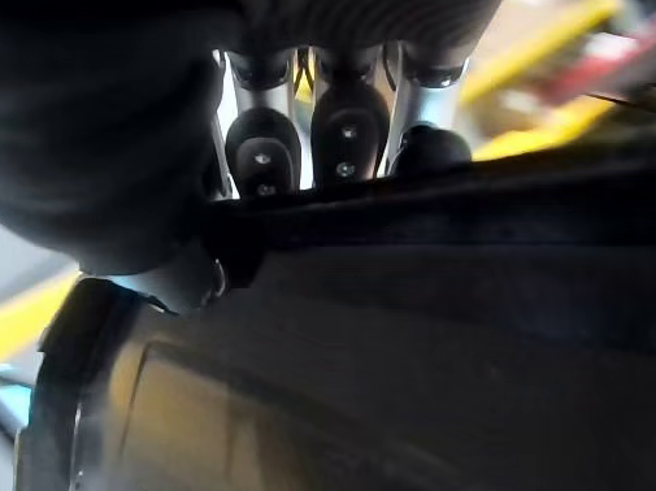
**the spot at pixel (243, 404) further from lens than the spot at pixel (409, 231)
Yes or no?**
yes

**distance camera the spot at pixel (526, 200)
(Unit: mm)**
56 millimetres

**What is the distance between the camera and the spot at pixel (82, 468), in mm?**
156 millimetres

**What's the z-distance of the spot at pixel (304, 364) from the camera, in mm?**
93 millimetres

